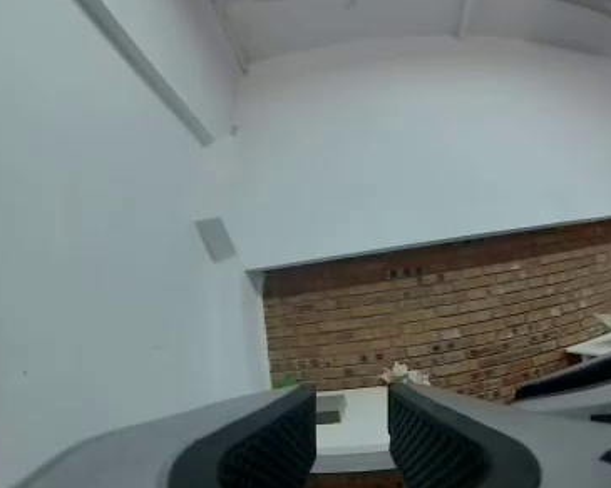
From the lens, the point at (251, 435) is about 0.068 m away.
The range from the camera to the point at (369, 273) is 1.277 m.
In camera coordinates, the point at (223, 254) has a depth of 1.282 m.
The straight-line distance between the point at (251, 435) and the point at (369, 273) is 1.262 m.
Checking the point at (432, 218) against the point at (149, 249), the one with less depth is the point at (149, 249).
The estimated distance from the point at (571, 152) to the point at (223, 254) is 2.119 m.
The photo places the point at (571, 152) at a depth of 0.987 m.
